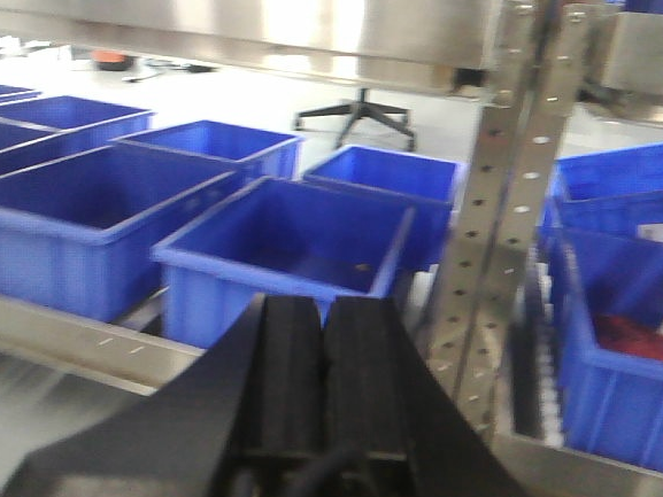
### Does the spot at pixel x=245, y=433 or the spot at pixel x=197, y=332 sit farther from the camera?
spot at pixel x=197, y=332

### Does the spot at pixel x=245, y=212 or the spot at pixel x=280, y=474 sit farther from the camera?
spot at pixel x=245, y=212

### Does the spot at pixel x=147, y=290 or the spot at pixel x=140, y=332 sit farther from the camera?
spot at pixel x=147, y=290

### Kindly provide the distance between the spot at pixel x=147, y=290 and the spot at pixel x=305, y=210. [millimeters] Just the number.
450

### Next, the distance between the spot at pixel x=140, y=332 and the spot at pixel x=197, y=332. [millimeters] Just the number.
104

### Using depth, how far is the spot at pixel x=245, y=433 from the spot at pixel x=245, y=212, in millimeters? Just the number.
1264

